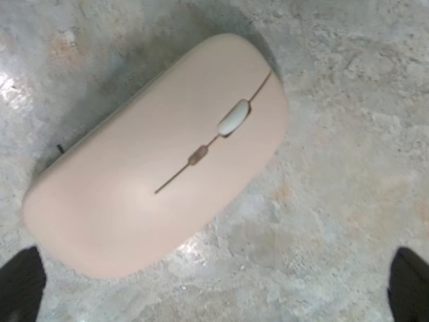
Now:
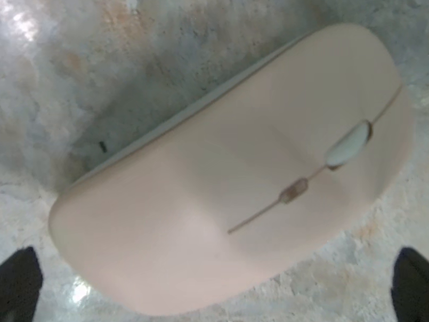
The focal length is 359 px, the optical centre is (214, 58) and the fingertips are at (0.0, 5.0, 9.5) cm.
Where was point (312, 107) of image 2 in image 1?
[204, 94]
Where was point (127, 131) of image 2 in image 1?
[77, 133]
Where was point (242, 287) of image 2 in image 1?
[177, 244]
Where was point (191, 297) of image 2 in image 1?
[136, 257]
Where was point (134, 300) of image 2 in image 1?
[94, 265]
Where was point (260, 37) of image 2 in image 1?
[169, 51]
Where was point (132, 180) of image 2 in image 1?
[81, 165]
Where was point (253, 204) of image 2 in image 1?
[170, 169]
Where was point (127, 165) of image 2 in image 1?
[76, 154]
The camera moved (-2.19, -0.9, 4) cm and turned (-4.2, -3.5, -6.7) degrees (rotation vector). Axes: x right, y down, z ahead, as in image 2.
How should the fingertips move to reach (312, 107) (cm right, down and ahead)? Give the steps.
In image 1: (204, 94)
Lens distortion: small
Corrected for the turn = (204, 94) rotated by (4.2, 3.5, 6.7) degrees = (223, 67)
Disparity in x = 223 − 312 = -89 px
Pixels from centre = 223 − 214 = 9 px
Depth = (focal length × move right − pixels from centre × move ahead) / disparity = (359 × (-2.19) − 9 × 4) / (-89) = (-786.21 − 36) / (-89) = -822.21 / (-89) = 9.2 cm
Right of the camera = (x − centre x) × depth / focal length = (312 − 214) × 9.2 / 359 = 2.5 cm
Down from the camera = (y − centre y) × depth / focal length = (107 − 58) × 9.2 / 359 = 1.3 cm
From the fingertips = (right, down, depth) − fingertips = (2.5, 1.3, 9.2) − (0.0, 5.0, 9.5) = (2.5, -3.7, -0.3) cm
Between the fingers? no
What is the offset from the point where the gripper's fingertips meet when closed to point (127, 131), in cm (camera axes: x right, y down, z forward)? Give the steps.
In image 1: (77, 133)
Lens distortion: small
Corrected for the turn = (77, 133) rotated by (4.2, 3.5, 6.7) degrees = (97, 90)
Disparity in y = 90 − 131 = -41 px
Pixels from centre = 90 − 58 = 32 px
Depth = (focal length × move down − pixels from centre × move ahead) / disparity = (359 × (-0.9) − 32 × 4) / (-41) = (-323.1 − 128) / (-41) = -451.1 / (-41) = 11.0 cm
Right of the camera = (x − centre x) × depth / focal length = (127 − 214) × 11.0 / 359 = -2.7 cm
Down from the camera = (y − centre y) × depth / focal length = (131 − 58) × 11.0 / 359 = 2.2 cm
From the fingertips = (right, down, depth) − fingertips = (-2.7, 2.2, 11.0) − (0.0, 5.0, 9.5) = (-2.7, -2.8, 1.5) cm
Between the fingers? no
